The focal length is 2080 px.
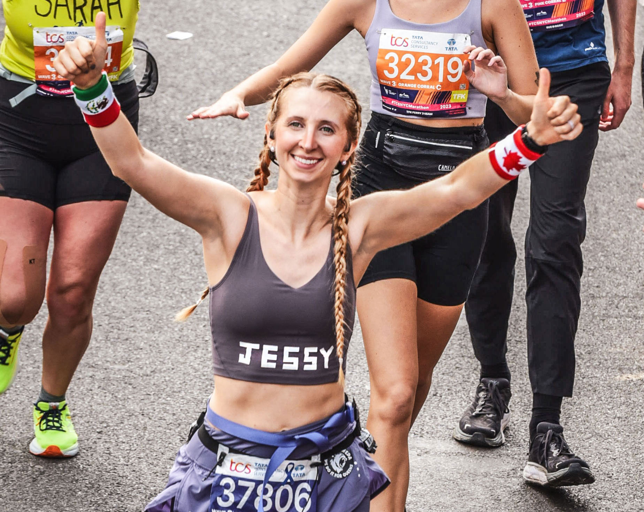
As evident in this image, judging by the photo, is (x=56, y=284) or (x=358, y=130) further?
(x=56, y=284)

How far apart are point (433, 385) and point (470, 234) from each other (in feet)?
9.30

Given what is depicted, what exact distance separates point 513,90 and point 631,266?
617 centimetres

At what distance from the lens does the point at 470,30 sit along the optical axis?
7368mm

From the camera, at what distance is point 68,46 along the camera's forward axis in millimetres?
5034

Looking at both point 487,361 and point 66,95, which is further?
point 487,361

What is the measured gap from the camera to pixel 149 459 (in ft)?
28.6

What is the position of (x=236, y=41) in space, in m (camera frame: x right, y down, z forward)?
(-0.79, -1.98, 19.16)

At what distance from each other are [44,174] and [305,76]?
241 cm

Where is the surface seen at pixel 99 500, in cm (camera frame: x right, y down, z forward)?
(-86, 95, 805)

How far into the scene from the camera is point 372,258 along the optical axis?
6.74m

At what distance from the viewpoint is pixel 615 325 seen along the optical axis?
11.9 meters

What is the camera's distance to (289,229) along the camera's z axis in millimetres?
5862

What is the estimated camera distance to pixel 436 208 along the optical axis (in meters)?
5.80

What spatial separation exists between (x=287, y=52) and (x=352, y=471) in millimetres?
2459

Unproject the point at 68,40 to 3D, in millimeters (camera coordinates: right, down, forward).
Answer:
(-958, -815, 7868)

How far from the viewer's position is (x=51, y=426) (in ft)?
28.3

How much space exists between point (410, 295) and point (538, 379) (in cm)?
159

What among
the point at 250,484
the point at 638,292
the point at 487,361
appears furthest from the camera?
the point at 638,292

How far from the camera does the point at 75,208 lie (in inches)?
322

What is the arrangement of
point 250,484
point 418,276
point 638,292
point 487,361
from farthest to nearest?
1. point 638,292
2. point 487,361
3. point 418,276
4. point 250,484

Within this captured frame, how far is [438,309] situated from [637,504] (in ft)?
4.62

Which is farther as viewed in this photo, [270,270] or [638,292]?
[638,292]
